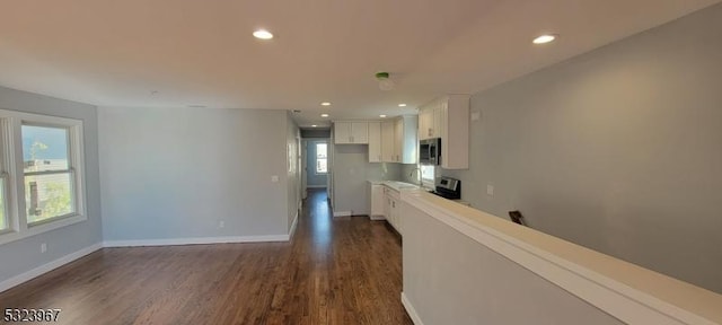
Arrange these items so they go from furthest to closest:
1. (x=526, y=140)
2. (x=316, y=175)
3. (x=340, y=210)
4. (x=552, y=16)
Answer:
(x=316, y=175)
(x=340, y=210)
(x=526, y=140)
(x=552, y=16)

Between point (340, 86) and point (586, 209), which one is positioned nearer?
point (586, 209)

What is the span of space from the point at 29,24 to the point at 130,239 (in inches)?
168

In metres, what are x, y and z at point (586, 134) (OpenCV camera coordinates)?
(1.76, -0.22, 2.40)

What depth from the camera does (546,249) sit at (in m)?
1.17

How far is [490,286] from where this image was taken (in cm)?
156

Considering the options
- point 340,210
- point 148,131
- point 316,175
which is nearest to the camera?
point 148,131

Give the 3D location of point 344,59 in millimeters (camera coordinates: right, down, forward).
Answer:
(-134, -845, 2518)

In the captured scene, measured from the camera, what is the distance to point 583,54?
7.77 ft

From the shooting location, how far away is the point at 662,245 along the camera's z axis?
73.5 inches

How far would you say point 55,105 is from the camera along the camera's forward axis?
4113 millimetres

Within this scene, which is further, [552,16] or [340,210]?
[340,210]

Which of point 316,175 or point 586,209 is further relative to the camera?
point 316,175

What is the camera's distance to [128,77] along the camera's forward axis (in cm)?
309

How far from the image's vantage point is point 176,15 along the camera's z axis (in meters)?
1.73

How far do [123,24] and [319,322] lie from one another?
268 cm

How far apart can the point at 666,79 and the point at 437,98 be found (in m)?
2.62

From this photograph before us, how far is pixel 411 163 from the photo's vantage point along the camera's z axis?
6.35 m

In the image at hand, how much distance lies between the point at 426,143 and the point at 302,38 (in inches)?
124

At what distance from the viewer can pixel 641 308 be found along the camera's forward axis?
799mm

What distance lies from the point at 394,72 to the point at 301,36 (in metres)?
1.13

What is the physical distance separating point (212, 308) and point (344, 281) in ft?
4.65

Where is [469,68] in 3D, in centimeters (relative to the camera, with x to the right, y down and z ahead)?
(100, -86, 282)
